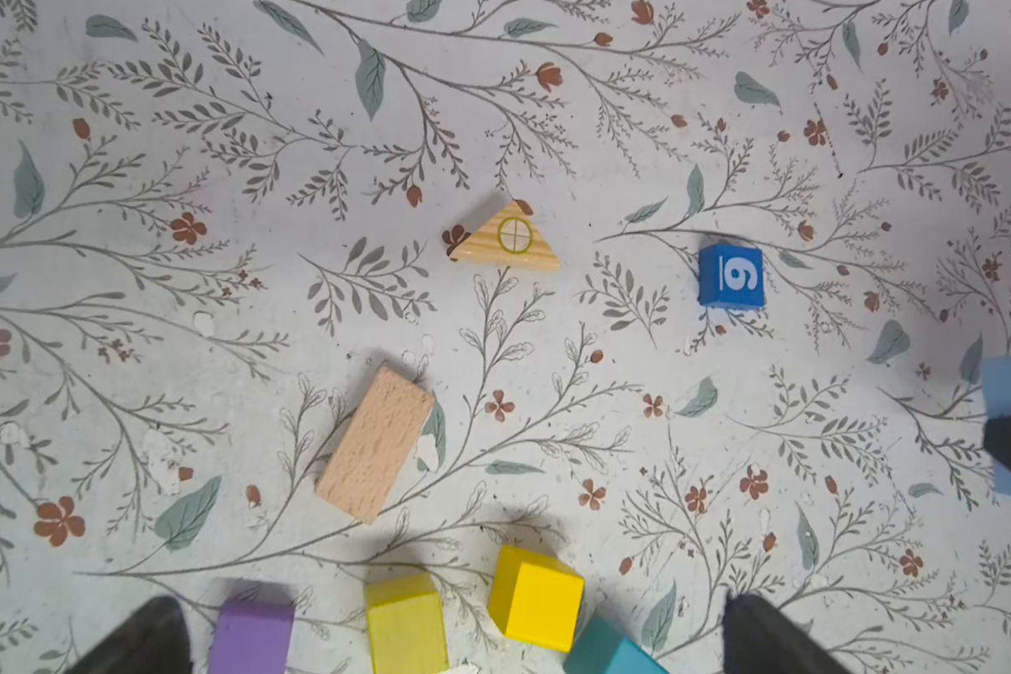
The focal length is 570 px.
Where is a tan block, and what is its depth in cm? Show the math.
Pixel: (374, 444)
Edges: (346, 428), (408, 460)
Size in the image = sqrt((408 - 346)**2 + (460 - 428)**2) = 70 px
True size ~ 3.1 cm
Distance = focal length * true size / size in the image = 570 * 3.1 / 70 = 25.2 cm
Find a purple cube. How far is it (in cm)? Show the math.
Pixel: (251, 641)
Edges: (213, 642), (287, 653)
Size in the image = sqrt((287 - 213)**2 + (653 - 642)**2) = 75 px
True size ~ 3.0 cm
Distance = focal length * true size / size in the image = 570 * 3.0 / 75 = 22.8 cm
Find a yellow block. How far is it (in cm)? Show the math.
Pixel: (404, 627)
Edges: (369, 636), (444, 626)
Size in the image = sqrt((444 - 369)**2 + (636 - 626)**2) = 76 px
True size ~ 3.0 cm
Distance = focal length * true size / size in the image = 570 * 3.0 / 76 = 22.5 cm
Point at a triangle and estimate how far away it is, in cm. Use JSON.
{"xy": [505, 236], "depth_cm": 28.2}
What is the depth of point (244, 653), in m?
0.231
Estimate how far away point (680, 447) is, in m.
0.300
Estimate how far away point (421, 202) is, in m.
0.291
